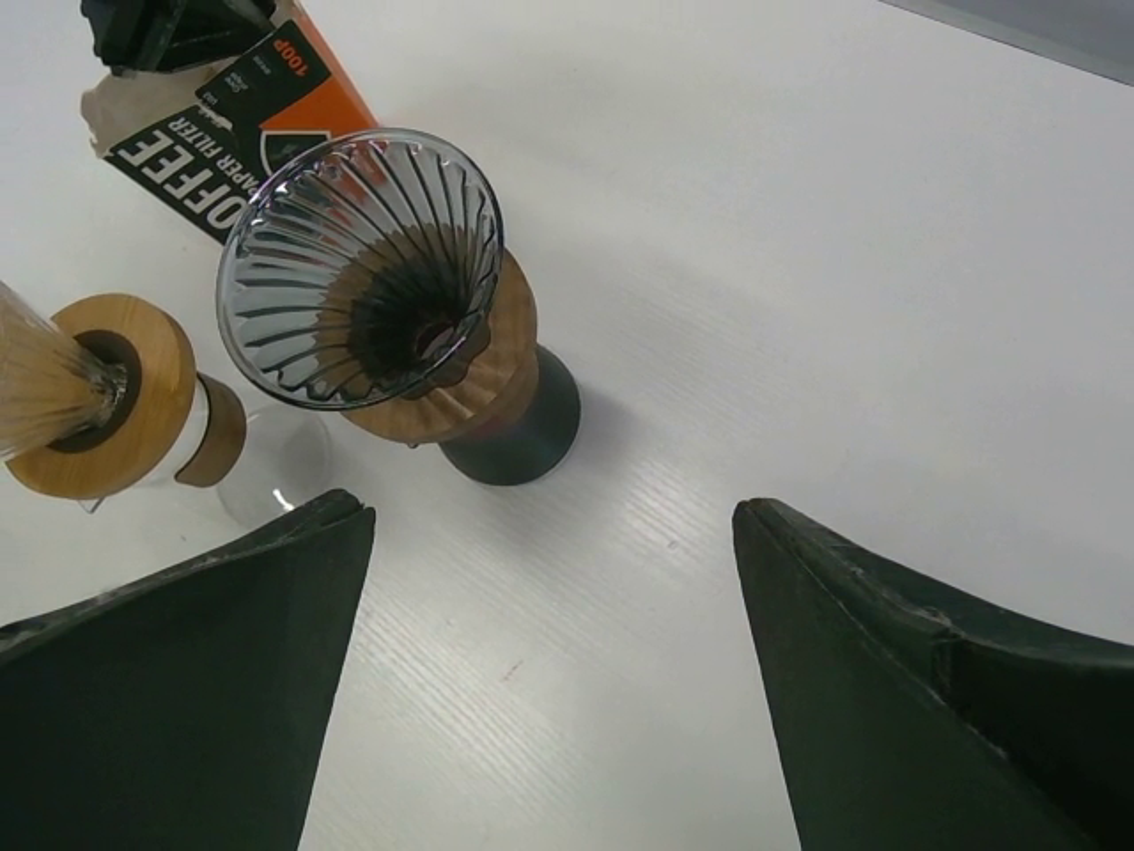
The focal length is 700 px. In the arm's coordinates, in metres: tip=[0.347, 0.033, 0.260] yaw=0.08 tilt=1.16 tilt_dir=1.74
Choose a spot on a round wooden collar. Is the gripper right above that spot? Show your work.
Round wooden collar: pixel (498, 389)
Spot straight below the gripper: (647, 578)
Error right in the picture: about -0.047 m
Error up in the picture: about 0.067 m
Picture right, in the arm's axes = (cos(yaw), sin(yaw)) = (cos(0.08), sin(0.08)) = (0.997, 0.080)
Picture up, in the arm's axes = (-sin(yaw), cos(yaw)) = (-0.080, 0.997)
Move = error right * picture right + error up * picture up = -0.047 * (0.997, 0.080) + 0.067 * (-0.080, 0.997) = (-0.052, 0.063) m
Target = tip + move = (0.347, 0.033) + (-0.052, 0.063) = (0.295, 0.096) m
Length of the move = sqrt((-0.052)^2 + 0.063^2) = 0.082 m
Lined up (within 0.02 m)? 0.082 >= 0.02, so no
